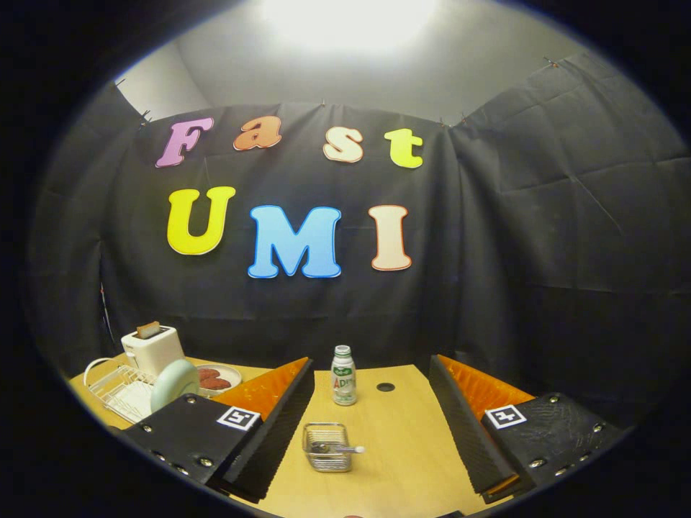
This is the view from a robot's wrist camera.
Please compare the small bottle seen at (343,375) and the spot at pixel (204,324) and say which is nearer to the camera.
I'd say the small bottle seen at (343,375).
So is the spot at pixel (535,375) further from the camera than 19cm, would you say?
yes
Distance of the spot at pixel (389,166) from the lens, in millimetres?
982mm.
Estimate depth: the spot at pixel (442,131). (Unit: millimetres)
It's roughly 1016mm from the lens.
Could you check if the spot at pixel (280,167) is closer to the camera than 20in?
no
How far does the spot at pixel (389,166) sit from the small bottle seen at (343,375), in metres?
The distance is about 0.956m.
